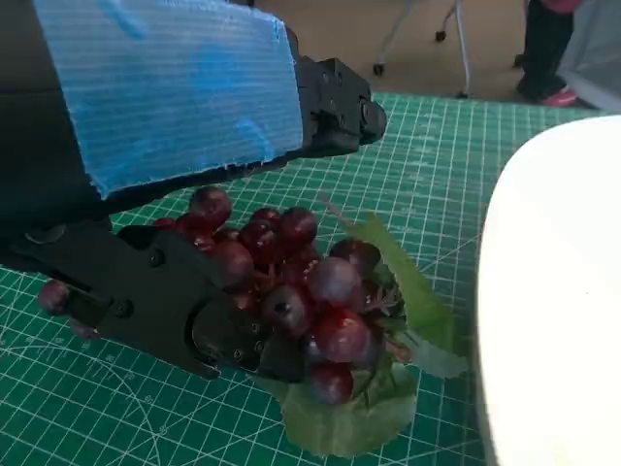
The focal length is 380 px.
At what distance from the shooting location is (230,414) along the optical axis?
158 millimetres

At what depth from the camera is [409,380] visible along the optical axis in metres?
0.160

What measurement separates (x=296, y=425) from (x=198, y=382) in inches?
1.89

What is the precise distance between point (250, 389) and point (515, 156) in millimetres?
151

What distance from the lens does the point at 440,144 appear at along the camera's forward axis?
273 mm

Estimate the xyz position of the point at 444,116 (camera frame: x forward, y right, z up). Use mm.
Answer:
(297, 106, 93)

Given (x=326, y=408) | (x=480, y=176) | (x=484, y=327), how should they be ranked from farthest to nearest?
(x=480, y=176), (x=326, y=408), (x=484, y=327)

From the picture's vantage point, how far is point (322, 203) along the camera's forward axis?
24.0cm

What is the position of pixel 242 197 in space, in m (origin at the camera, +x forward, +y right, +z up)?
(0.249, -0.044, 0.025)

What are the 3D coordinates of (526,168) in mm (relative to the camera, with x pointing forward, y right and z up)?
(159, 92, 28)

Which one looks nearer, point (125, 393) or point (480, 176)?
point (125, 393)

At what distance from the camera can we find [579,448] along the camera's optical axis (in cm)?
13.5

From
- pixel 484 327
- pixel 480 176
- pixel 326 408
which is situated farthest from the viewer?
pixel 480 176

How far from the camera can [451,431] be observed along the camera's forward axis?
147mm

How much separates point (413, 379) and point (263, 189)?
0.150m

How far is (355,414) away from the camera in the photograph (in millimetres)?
153

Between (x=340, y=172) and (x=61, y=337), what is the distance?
187mm

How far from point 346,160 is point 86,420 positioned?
20.8 centimetres

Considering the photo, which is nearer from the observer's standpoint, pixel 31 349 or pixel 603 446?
pixel 603 446

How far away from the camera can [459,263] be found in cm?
20.1

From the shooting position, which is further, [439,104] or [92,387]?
[439,104]

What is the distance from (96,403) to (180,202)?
0.411 feet

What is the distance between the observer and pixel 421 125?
0.951ft
